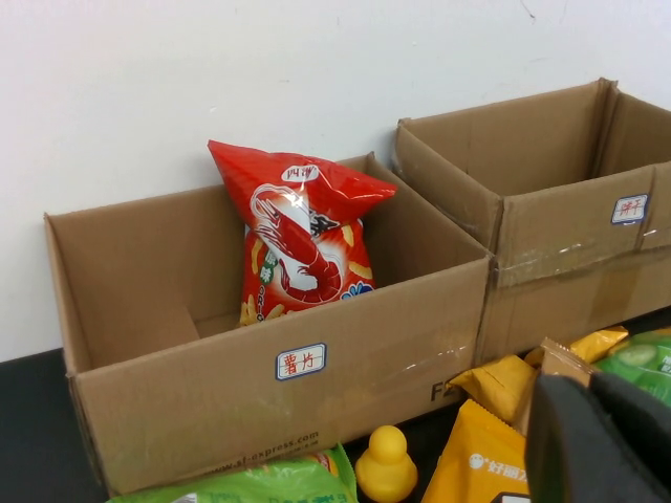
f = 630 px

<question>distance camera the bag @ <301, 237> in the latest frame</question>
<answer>Estimated at 52.4 centimetres.</answer>
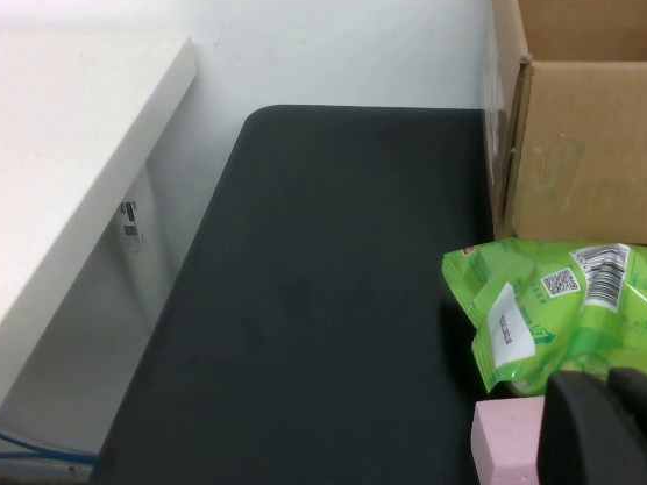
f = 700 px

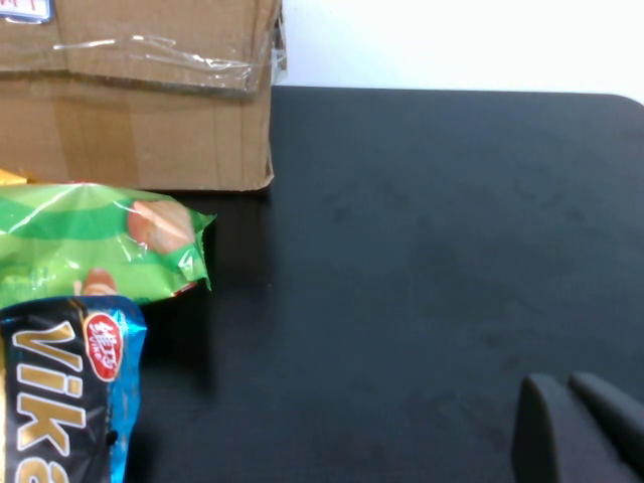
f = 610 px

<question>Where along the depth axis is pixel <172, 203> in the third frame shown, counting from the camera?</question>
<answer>The depth is 36.0 centimetres.</answer>
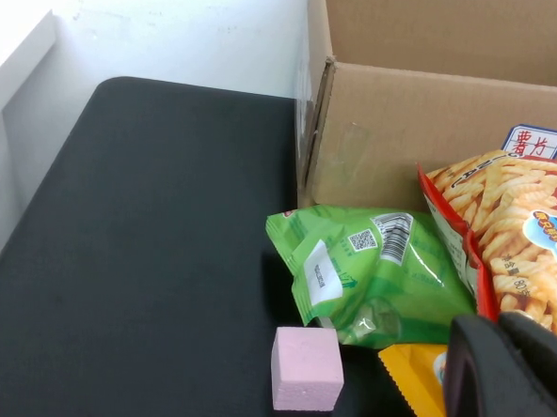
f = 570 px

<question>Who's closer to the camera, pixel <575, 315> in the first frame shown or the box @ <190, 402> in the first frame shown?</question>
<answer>The closer one is the box @ <190, 402> in the first frame shown.</answer>
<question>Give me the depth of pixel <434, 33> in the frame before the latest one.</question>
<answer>Approximately 62.2 centimetres.</answer>
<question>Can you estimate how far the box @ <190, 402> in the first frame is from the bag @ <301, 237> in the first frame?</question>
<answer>About 17.6 centimetres apart.</answer>
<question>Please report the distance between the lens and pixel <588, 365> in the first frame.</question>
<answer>Maybe 53.7 centimetres.</answer>
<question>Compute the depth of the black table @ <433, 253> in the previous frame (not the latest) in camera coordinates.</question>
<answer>I'd estimate 43.2 centimetres.</answer>
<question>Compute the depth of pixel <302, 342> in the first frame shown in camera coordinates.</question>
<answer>Roughly 42.8 centimetres from the viewpoint.</answer>
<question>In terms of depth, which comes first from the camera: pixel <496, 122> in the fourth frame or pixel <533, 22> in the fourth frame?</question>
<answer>Pixel <496, 122> in the fourth frame is closest.</answer>
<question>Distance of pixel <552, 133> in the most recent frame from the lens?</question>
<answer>Estimated at 36.8 centimetres.</answer>
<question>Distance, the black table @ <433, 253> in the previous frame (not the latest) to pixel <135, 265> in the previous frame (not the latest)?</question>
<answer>About 20.8 centimetres, straight-line.</answer>
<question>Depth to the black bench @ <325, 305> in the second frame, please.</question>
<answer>40.6 centimetres from the camera.</answer>
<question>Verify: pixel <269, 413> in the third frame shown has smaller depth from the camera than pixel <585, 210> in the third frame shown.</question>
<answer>yes</answer>
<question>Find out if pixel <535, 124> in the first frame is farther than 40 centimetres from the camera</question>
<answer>yes</answer>
